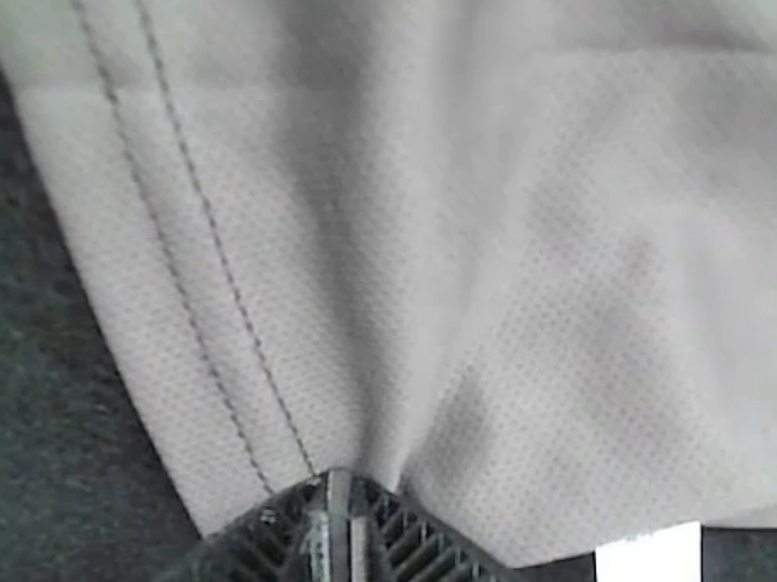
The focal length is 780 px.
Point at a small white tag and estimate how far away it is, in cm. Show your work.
Location: (650, 569)
Edge pixels: (595, 568), (702, 568)
Size in the image = 702 - 595 = 107 px
Physical size: about 2.5 cm
Depth = focal length * physical size / size in the image = 780 * 2.5 / 107 = 18.2 cm
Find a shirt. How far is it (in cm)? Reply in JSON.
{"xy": [569, 272], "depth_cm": 15.9}
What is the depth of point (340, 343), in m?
0.153
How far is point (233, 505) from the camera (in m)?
0.153
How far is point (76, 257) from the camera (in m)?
0.145
